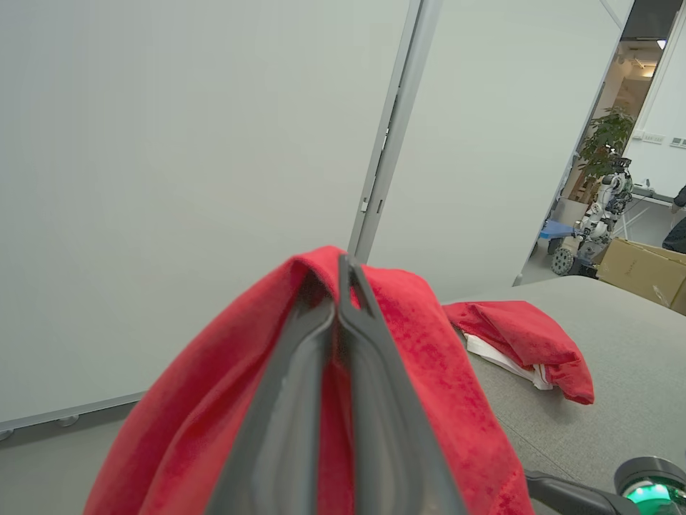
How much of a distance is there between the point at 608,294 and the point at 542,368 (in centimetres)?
67.1

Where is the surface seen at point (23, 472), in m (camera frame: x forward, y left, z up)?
(0.523, 0.524, -0.356)

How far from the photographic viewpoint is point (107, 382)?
60.8 cm

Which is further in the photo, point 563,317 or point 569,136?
point 569,136

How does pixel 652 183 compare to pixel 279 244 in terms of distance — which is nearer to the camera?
pixel 279 244

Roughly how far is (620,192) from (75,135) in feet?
10.574

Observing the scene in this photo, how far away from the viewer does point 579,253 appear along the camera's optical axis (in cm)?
268.1

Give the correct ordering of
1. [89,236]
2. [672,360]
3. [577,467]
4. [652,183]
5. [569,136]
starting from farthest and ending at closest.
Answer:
[652,183]
[569,136]
[672,360]
[89,236]
[577,467]

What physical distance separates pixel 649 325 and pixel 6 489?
1.297 metres

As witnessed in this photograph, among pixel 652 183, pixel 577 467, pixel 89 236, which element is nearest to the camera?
pixel 577 467

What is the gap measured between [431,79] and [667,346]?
29.64 inches

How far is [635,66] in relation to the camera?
3.363 m

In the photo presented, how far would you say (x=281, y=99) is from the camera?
23.05 inches

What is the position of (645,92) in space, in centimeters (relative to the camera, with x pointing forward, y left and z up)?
(328.9, -291.0, 158.0)

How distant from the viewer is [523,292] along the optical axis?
34.56 inches

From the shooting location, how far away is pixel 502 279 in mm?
1433

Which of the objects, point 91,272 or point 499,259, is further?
point 499,259

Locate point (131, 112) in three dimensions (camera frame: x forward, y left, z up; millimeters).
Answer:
(457, 294, 202)

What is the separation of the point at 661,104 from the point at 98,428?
4.493 metres

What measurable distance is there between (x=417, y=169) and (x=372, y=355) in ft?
2.797

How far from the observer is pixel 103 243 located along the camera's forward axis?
50.9cm

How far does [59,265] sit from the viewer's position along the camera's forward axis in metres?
0.484

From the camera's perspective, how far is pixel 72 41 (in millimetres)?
383
